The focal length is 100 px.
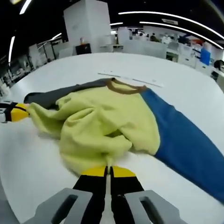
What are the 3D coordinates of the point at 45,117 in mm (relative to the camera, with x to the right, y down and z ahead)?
(-132, 8, 165)

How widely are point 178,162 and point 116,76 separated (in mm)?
375

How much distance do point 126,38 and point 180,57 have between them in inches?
49.50

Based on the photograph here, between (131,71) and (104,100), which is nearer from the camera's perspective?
(104,100)

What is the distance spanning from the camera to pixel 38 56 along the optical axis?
11.491 ft

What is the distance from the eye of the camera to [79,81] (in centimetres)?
40.0

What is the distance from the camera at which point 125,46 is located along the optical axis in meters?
0.90

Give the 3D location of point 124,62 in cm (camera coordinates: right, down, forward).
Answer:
(8.4, -31.6, 57.1)

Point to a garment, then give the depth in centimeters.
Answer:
[106,121], 14.9 centimeters

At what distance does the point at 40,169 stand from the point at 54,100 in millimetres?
233

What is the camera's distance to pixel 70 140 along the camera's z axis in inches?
4.89

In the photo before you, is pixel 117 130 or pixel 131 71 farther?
pixel 131 71

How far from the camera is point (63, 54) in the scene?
1.39m

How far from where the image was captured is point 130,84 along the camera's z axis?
1.106 ft

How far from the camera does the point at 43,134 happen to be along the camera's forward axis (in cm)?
20.1

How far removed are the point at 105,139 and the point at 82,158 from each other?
0.04m

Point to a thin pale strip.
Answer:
(131,78)

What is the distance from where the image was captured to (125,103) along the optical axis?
25.2 centimetres

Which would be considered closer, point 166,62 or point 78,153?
point 78,153
